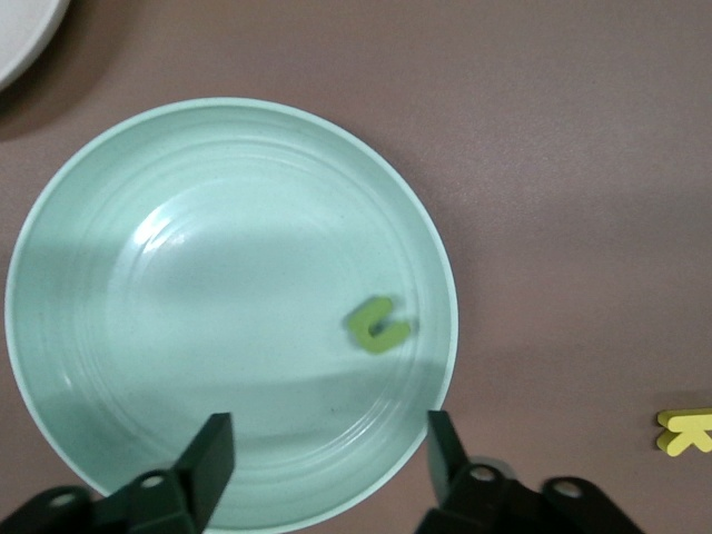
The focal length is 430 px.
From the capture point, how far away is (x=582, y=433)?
0.747 ft

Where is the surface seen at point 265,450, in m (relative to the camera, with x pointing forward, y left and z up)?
(0.217, 0.047, -0.092)

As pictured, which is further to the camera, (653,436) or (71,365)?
(653,436)

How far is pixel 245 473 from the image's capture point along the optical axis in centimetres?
21.5

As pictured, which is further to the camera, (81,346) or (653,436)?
(653,436)

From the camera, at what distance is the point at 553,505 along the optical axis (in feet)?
0.316

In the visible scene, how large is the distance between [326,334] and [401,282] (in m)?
0.045

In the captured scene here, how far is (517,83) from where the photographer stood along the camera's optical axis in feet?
0.676

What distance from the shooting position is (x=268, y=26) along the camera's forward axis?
7.91 inches

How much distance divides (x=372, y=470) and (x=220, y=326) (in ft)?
0.329

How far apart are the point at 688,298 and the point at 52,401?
0.315 m

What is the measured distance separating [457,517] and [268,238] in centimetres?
15.1

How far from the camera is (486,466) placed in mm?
111

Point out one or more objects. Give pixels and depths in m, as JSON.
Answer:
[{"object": "green letter", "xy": [376, 325], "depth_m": 0.208}]

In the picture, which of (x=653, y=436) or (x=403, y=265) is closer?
(x=403, y=265)

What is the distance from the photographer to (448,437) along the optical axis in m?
0.130

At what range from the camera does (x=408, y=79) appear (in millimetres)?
205

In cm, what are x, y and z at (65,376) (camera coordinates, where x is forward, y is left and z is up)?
(20.0, 13.8, -5.1)
